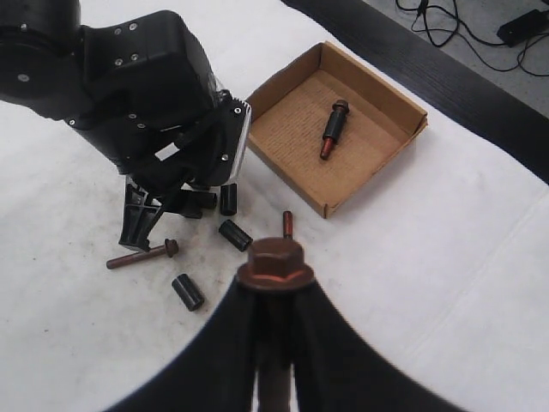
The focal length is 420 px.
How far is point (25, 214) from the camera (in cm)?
47.6
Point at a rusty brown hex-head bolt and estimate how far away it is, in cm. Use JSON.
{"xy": [275, 268], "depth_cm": 10.3}
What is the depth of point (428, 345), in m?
0.394
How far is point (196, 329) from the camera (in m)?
0.413
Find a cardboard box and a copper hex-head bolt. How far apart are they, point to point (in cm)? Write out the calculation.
Cardboard box: at (292, 103), depth ≈ 51.2 cm
Copper hex-head bolt: at (338, 118), depth ≈ 48.2 cm
Difference across the image ≈ 5.6 cm
Depth difference = 51.2 − 48.2 = 3.0 cm
Total distance = √(difference across the image² + depth difference²) = √(5.6² + 3.0²) = 6.4 cm
